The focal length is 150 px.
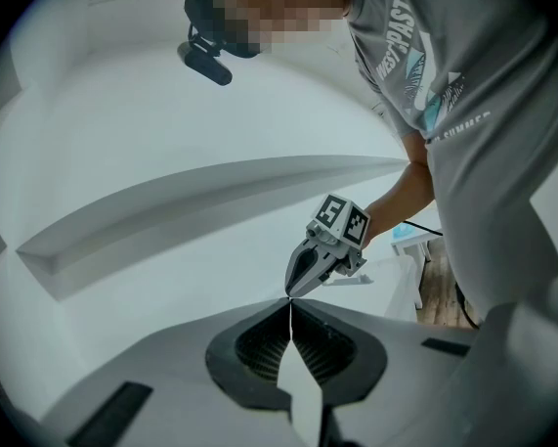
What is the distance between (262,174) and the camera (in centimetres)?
62.3

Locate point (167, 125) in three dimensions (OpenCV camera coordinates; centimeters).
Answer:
(-37.3, -32.0, 37.6)

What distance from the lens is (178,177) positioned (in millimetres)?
370

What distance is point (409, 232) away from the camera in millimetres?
936

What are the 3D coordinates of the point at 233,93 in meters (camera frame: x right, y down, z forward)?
(-0.231, -0.623, 0.564)

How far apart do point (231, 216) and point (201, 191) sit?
14.3cm

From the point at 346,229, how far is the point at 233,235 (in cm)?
41.5

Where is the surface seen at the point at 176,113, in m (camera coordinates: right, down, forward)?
(-0.372, -0.387, 0.401)

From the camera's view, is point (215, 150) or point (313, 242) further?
point (215, 150)

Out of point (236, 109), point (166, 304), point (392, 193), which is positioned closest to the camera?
point (392, 193)

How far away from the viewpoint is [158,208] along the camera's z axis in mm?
435

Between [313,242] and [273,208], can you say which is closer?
[313,242]

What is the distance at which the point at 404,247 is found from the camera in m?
0.962

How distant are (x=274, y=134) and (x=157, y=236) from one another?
59.2 cm

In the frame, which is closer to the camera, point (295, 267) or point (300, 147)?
point (295, 267)

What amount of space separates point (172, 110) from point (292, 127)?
54.1 cm

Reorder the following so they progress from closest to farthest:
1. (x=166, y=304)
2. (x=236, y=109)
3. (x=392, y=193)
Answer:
(x=392, y=193) → (x=166, y=304) → (x=236, y=109)

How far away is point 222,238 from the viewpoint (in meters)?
0.508

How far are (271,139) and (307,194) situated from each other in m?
0.335

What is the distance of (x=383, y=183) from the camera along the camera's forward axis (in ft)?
4.643

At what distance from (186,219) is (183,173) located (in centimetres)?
16.9

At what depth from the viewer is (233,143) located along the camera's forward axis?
0.471 m

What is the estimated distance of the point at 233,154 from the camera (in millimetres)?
457
